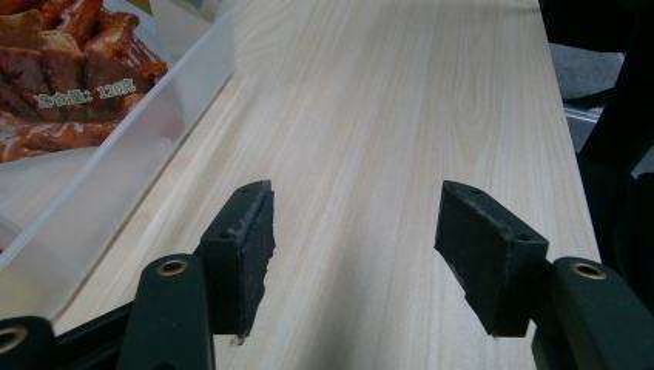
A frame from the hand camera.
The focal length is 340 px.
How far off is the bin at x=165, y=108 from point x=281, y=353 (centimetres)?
About 13.2cm.
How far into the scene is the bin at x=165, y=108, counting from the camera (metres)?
About 0.172m.
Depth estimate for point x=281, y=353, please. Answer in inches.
About 5.5in.
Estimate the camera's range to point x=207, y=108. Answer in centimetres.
About 22.9cm.
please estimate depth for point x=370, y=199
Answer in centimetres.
About 19.2cm.
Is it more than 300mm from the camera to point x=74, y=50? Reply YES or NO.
NO.
